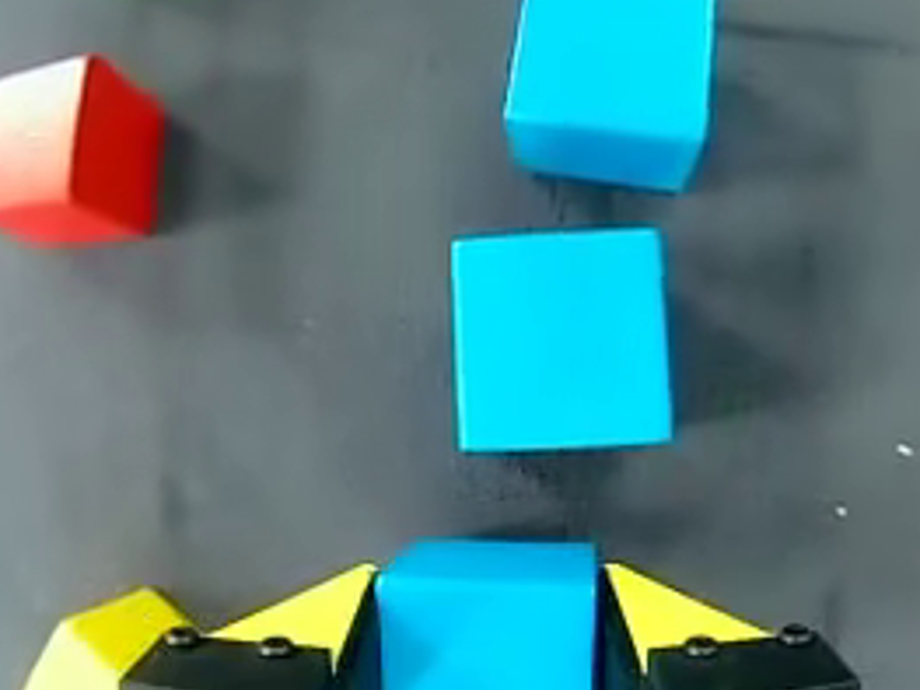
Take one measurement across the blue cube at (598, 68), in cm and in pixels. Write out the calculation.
Physical size: about 2.9 cm
Edges: (515, 57), (709, 85)
Apparent size = sqrt((709 - 515)^2 + (85 - 57)^2) = 196 px
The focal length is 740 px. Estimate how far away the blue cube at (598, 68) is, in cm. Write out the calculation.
Depth = focal length * physical size / apparent size = 740 * 2.9 / 196 = 10.9 cm
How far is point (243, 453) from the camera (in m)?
0.134
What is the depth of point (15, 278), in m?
0.145
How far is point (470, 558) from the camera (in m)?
0.103
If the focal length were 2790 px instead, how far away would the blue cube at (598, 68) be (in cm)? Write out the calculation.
Depth = focal length * physical size / apparent size = 2790 * 2.9 / 196 = 41.3 cm
